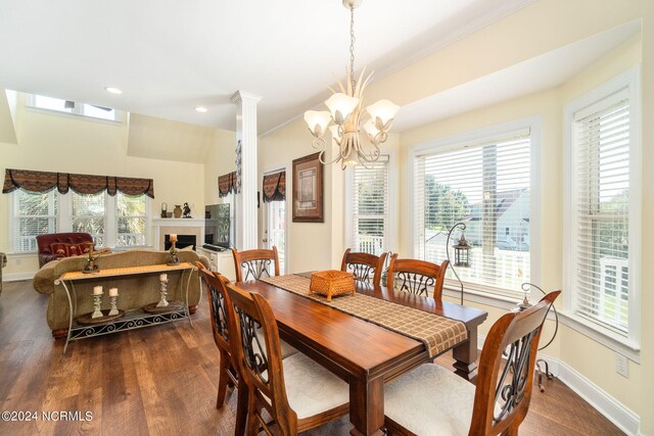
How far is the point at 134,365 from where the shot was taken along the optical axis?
102 inches

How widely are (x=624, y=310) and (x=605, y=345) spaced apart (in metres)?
0.26

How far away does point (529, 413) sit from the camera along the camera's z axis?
76.7 inches

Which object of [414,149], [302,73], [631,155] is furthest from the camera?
[414,149]

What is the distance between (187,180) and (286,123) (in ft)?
15.1

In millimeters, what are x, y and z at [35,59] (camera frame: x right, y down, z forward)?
(-2602, -1413, 2666)

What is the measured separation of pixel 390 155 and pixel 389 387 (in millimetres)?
2755

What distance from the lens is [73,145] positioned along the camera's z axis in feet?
21.1

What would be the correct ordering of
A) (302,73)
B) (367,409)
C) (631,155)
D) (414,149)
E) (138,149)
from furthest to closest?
1. (138,149)
2. (414,149)
3. (302,73)
4. (631,155)
5. (367,409)

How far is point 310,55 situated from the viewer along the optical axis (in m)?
2.61

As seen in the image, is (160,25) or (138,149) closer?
(160,25)

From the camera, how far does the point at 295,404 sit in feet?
4.22

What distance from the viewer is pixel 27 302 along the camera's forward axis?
445cm

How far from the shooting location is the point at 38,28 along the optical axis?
2.25 meters

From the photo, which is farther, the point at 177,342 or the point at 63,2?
the point at 177,342

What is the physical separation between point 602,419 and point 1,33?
502 cm

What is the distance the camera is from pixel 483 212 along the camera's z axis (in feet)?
9.57

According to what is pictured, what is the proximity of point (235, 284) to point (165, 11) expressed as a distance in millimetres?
1991

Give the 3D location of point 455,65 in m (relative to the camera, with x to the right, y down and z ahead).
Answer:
(1.00, -1.19, 2.33)

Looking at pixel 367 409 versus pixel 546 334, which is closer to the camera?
pixel 367 409

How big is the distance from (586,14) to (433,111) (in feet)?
4.24

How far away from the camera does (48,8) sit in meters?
2.04

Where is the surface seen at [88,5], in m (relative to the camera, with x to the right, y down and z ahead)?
(-1.62, -1.44, 2.03)
